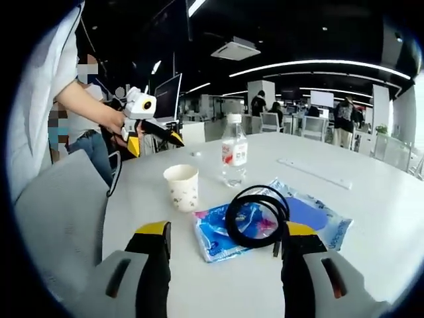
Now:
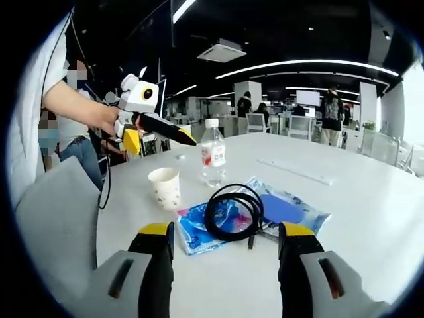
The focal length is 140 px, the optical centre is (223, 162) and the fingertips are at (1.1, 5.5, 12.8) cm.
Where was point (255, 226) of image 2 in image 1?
[281, 231]
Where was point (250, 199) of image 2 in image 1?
[275, 202]
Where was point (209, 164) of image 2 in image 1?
[230, 163]
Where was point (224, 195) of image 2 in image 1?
[246, 197]
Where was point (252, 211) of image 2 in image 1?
[278, 215]
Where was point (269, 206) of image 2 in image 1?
[293, 210]
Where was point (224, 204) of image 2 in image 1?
[246, 206]
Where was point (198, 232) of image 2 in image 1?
[218, 237]
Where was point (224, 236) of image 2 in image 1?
[247, 242]
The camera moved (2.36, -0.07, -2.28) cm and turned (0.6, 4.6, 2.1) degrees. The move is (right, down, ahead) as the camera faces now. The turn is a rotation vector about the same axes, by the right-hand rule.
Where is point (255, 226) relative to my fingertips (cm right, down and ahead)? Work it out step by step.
Same point in image 1: (281, 231)
Lens distortion: too large to triangulate
Estimated depth ≈ 20.1 cm
Right of the camera ≈ 5.1 cm
Down from the camera ≈ 10.1 cm
Offset = (right, down, depth) - fingertips = (5.1, 10.1, 20.1) - (1.1, 5.5, 12.8) = (4.0, 4.6, 7.3) cm
Is that point where the fingertips would close? no
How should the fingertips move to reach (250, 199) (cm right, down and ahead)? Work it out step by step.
Same point in image 1: (275, 202)
Lens distortion: too large to triangulate
Estimated depth ≈ 24.1 cm
Right of the camera ≈ 4.8 cm
Down from the camera ≈ 6.5 cm
Offset = (right, down, depth) - fingertips = (4.8, 6.5, 24.1) - (1.1, 5.5, 12.8) = (3.7, 1.0, 11.3) cm
Is that point where the fingertips would close? no
